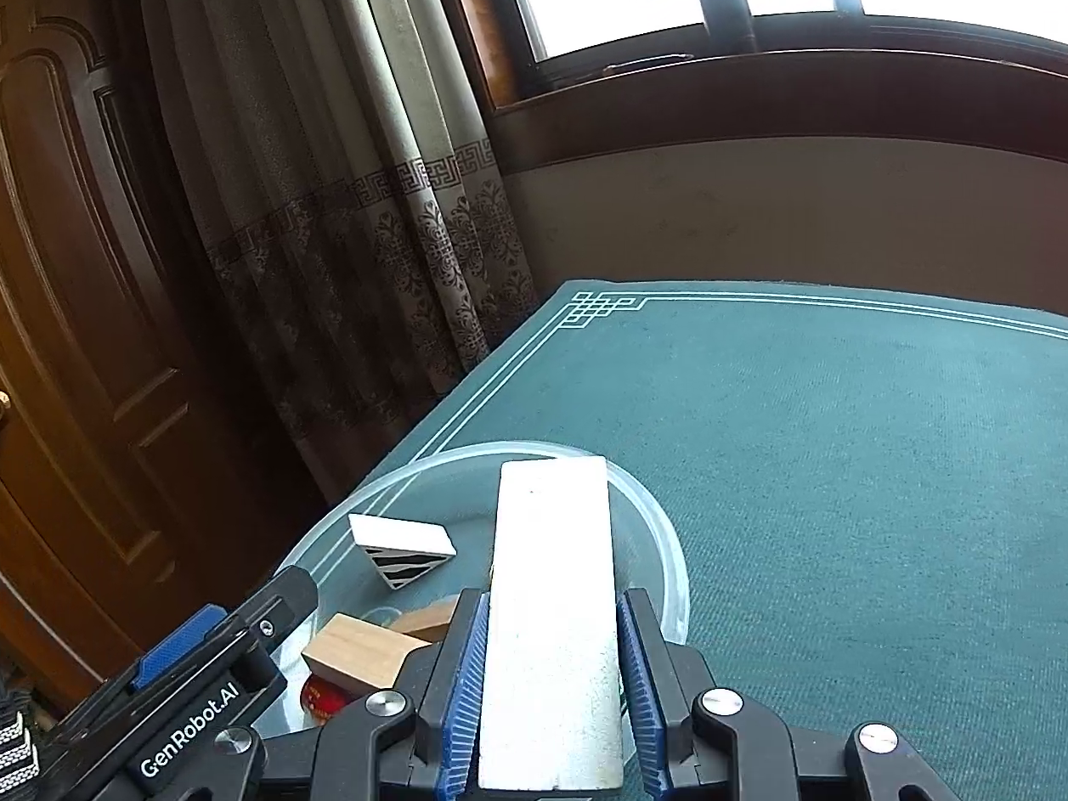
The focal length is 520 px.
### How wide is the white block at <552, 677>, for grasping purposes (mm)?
28 mm.

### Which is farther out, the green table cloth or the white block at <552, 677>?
The green table cloth.

